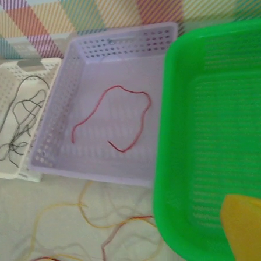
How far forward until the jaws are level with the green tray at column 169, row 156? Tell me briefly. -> About 21.8 cm, forward only.
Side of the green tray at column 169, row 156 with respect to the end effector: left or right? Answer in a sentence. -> I'd say right.
